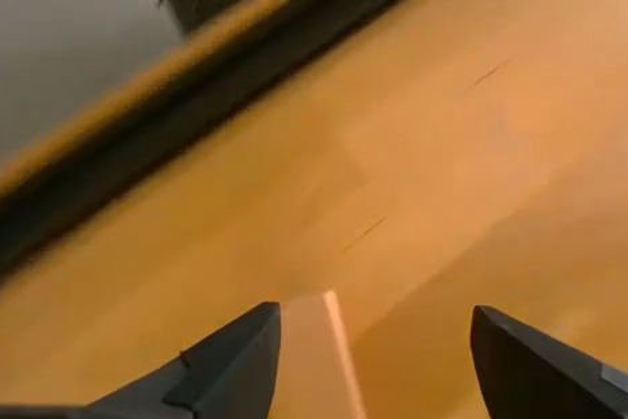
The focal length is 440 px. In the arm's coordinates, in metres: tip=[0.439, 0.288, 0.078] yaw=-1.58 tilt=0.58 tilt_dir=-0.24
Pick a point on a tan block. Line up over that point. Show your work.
Tan block: at (312, 387)
Spot straight below the gripper: (340, 332)
Error right in the image ≈ -0.011 m
Error up in the image ≈ -0.021 m
Image right, in the arm's axes = (cos(yaw), sin(yaw)) = (cos(-1.58), sin(-1.58)) = (-0.009, -1.000)
Image up, in the arm's axes = (-sin(yaw), cos(yaw)) = (1.000, -0.009)
Move = error right × image right + error up × image up = -0.011 × (-0.009, -1.000) + (-0.021) × (1.000, -0.009) = (-0.021, 0.011) m
New position = tip + move = (0.439, 0.288) + (-0.021, 0.011) = (0.418, 0.299) m
Length of the move = √((-0.021)² + 0.011²) = 0.024 m
Lined up already (within 0.02 m)? 0.024 ≥ 0.02, so no
